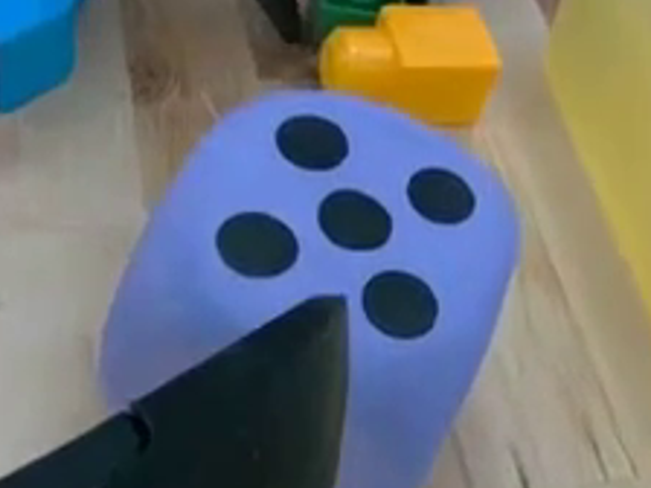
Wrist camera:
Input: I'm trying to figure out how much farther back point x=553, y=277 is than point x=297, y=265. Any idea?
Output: around 11.4 cm
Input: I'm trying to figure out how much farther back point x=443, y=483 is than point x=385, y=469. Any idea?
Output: around 5.5 cm
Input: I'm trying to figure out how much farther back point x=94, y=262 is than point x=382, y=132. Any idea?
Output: around 5.6 cm
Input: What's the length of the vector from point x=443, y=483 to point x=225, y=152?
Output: around 11.4 cm
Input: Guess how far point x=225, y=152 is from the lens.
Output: around 21.8 cm
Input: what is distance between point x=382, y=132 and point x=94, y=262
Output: around 10.2 cm
